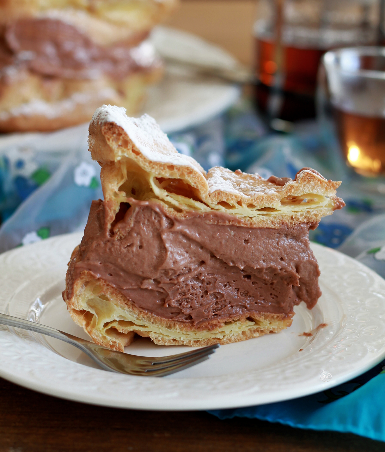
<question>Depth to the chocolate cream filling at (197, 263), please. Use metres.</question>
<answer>0.335 m.</answer>
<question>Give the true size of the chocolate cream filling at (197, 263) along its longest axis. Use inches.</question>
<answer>3.8 in.</answer>
